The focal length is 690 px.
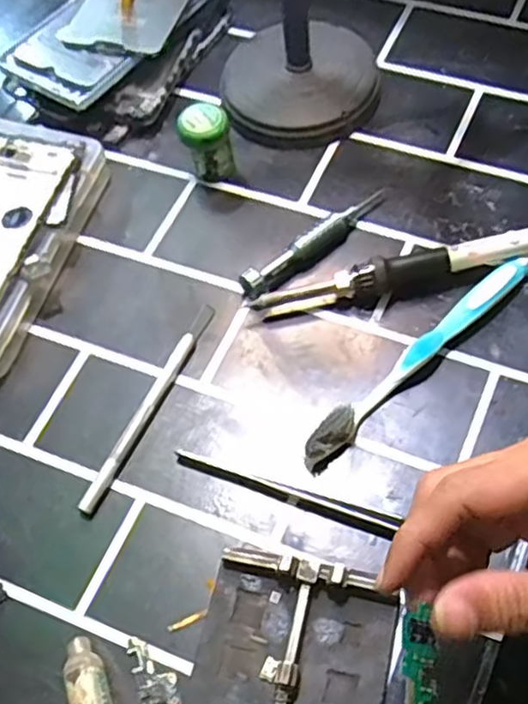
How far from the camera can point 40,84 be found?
0.503m

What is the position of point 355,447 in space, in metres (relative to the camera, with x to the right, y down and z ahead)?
(0.049, 0.052, 0.362)

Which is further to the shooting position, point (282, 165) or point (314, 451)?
point (282, 165)

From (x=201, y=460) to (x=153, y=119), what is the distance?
0.828ft

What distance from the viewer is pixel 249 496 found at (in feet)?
1.152

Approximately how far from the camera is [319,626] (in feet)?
1.001

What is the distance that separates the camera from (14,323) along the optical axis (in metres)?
0.422

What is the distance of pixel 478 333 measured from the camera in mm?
394

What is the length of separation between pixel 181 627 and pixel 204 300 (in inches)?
7.71

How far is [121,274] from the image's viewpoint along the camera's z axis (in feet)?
1.479

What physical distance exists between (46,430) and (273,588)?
160 millimetres

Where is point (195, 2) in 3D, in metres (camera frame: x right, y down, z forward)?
(-0.045, -0.237, 0.533)

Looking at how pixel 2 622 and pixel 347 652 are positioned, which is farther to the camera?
pixel 2 622

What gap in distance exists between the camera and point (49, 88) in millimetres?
500

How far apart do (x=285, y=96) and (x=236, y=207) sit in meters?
0.079

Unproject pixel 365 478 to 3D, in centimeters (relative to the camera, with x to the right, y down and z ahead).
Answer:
(5.4, 6.7, 35.3)

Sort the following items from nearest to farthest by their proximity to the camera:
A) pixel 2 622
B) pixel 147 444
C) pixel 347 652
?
pixel 347 652, pixel 2 622, pixel 147 444

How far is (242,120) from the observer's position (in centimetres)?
49.7

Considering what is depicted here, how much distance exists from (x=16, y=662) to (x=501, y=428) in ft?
0.900

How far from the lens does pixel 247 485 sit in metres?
0.354

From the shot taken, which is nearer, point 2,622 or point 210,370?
point 2,622

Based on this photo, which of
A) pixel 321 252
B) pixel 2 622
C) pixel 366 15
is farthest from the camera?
pixel 366 15

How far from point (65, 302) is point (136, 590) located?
19.0cm
